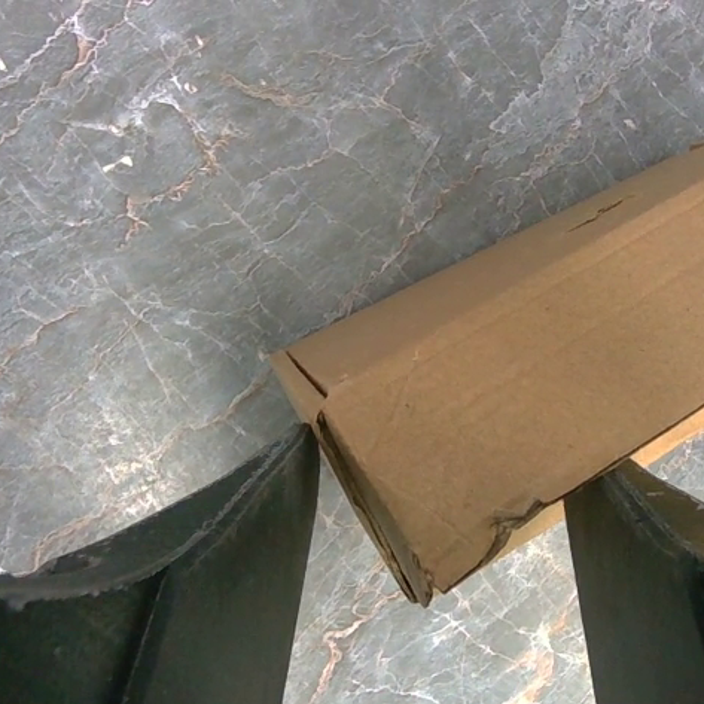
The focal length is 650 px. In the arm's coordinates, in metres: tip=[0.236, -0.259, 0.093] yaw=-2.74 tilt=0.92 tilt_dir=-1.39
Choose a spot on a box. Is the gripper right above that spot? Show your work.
Box: at (499, 380)
Spot straight below the gripper: (437, 439)
Gap right in the image ~ 0.006 m
Gap up in the image ~ 0.015 m
Image right, in the arm's axes = (cos(yaw), sin(yaw)) = (cos(-2.74), sin(-2.74)) = (-0.920, -0.391)
Image up, in the arm's axes = (-sin(yaw), cos(yaw)) = (0.391, -0.920)
Move = gap right * image right + gap up * image up = 0.006 * (-0.920, -0.391) + 0.015 * (0.391, -0.920) = (0.000, -0.016) m
Goal = tip + move = (0.236, -0.259) + (0.000, -0.016) = (0.236, -0.275) m
Length of the move = sqrt(0.000**2 + (-0.016)**2) = 0.016 m
Lined up (within 0.02 m)? 0.016 < 0.02, so yes
